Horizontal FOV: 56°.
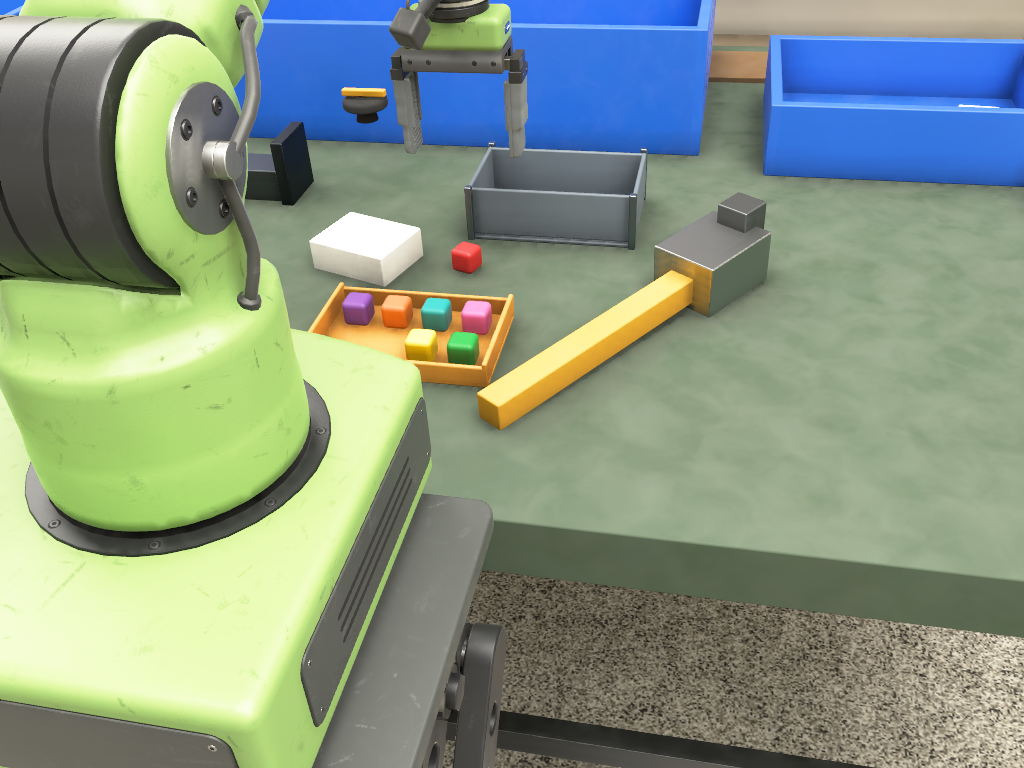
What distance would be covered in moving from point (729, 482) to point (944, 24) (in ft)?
4.957

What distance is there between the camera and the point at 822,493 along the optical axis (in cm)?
74.5

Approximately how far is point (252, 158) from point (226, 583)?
889 millimetres

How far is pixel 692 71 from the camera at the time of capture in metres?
1.181

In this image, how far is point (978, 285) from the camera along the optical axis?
0.970m

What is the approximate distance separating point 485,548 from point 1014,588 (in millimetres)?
386

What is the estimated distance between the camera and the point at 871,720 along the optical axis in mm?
1437

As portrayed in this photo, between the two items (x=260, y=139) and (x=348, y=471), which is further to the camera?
(x=260, y=139)

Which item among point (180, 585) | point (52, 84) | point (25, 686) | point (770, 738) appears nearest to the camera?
point (52, 84)

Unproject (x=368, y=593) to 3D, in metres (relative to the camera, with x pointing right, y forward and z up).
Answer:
(-0.071, 0.481, -0.104)

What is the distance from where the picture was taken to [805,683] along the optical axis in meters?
1.493

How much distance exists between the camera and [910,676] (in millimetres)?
1494

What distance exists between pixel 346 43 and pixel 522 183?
0.312 metres

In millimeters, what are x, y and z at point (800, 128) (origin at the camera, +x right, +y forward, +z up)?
(341, 1146, 302)

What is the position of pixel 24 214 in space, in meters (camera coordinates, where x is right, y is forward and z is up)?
(-0.180, 0.358, 0.063)

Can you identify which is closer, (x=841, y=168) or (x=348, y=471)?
(x=348, y=471)

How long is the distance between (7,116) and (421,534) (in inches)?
12.11

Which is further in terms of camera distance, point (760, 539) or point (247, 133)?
point (760, 539)

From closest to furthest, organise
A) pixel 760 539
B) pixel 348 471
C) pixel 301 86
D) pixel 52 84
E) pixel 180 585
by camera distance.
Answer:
1. pixel 52 84
2. pixel 180 585
3. pixel 348 471
4. pixel 760 539
5. pixel 301 86

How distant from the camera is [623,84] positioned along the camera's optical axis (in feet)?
3.964

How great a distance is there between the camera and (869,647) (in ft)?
5.053

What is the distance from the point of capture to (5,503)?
0.467m

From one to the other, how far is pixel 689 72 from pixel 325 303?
0.538 m
